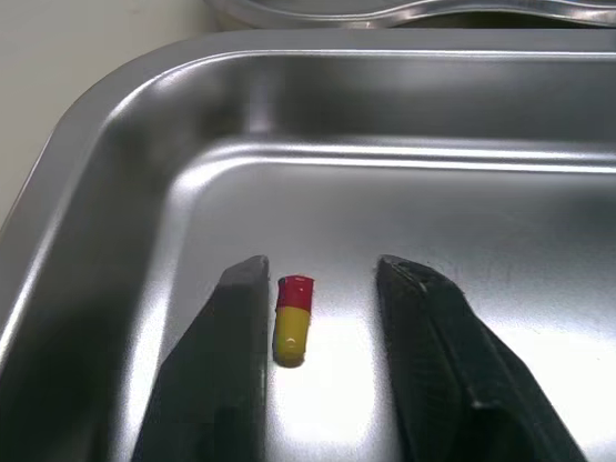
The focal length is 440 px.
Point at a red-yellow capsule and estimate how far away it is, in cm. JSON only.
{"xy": [293, 305], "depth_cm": 9.4}
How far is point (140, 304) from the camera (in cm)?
10.2
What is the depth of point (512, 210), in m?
0.114
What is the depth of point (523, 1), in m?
0.123
